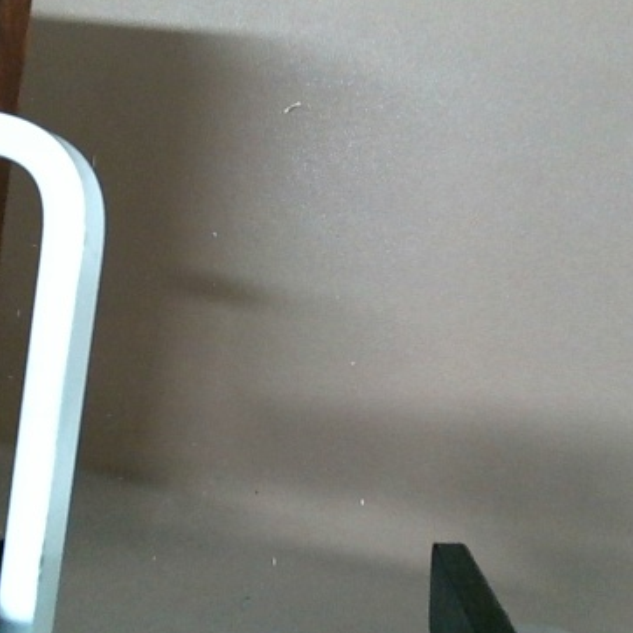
how far to the white handle from gripper tips in each direction
1: left: 0.9 in / up: 3.4 in / back: 1.8 in 2: left: 0.9 in / down: 3.4 in / back: 1.8 in 3: right: 0.9 in / down: 3.4 in / back: 1.8 in 4: right: 0.9 in / up: 3.4 in / back: 1.8 in
1: left: 0.9 in / up: 3.4 in / back: 1.8 in
